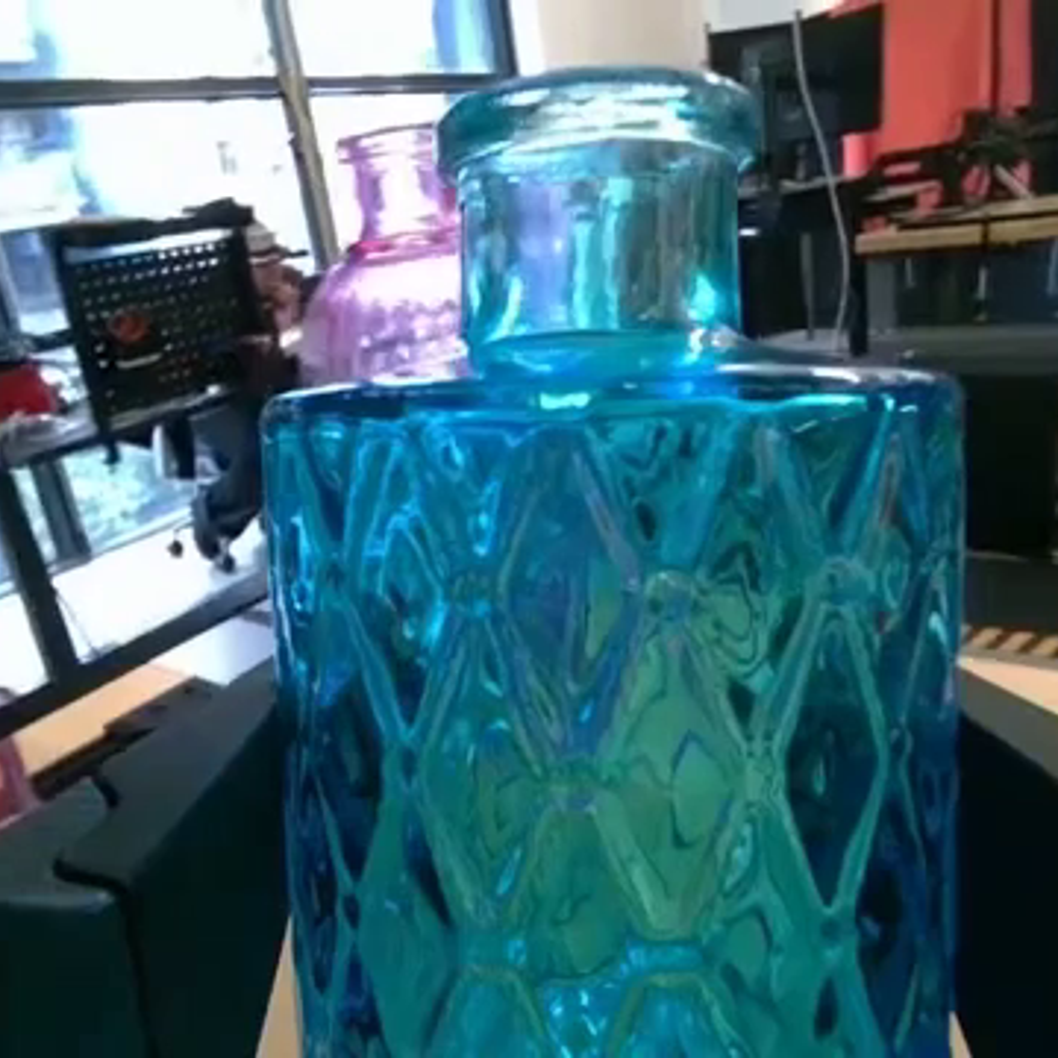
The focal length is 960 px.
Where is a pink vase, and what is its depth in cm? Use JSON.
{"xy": [383, 310], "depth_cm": 19.6}
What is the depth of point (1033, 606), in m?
2.19
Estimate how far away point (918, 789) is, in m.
0.08
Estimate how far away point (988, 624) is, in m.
2.15
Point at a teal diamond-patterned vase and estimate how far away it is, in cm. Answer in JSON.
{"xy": [618, 539], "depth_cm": 6.8}
